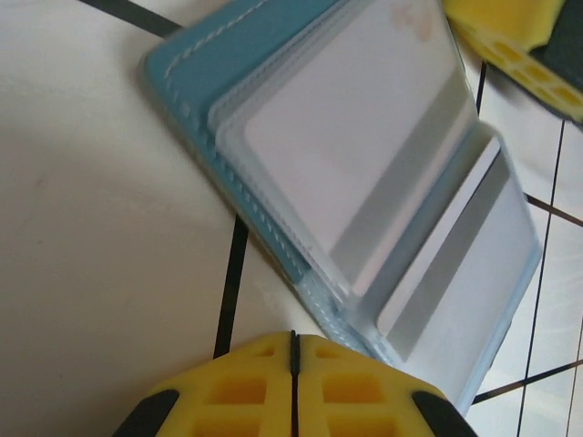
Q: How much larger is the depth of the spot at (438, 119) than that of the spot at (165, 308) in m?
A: 0.041 m
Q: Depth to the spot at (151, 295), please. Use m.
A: 0.073 m
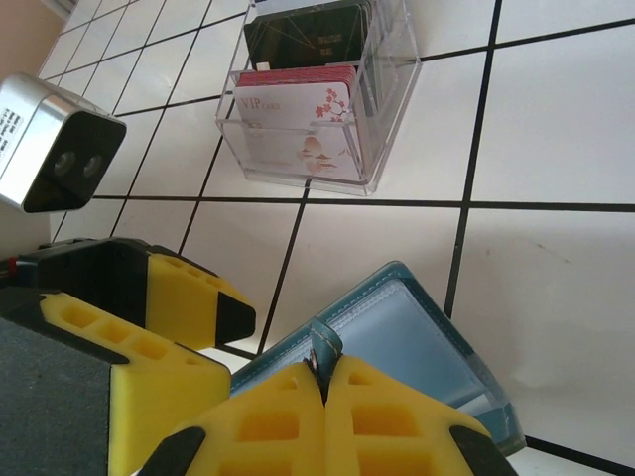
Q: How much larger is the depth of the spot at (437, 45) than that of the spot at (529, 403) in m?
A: 0.090 m
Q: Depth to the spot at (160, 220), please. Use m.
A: 0.321 m
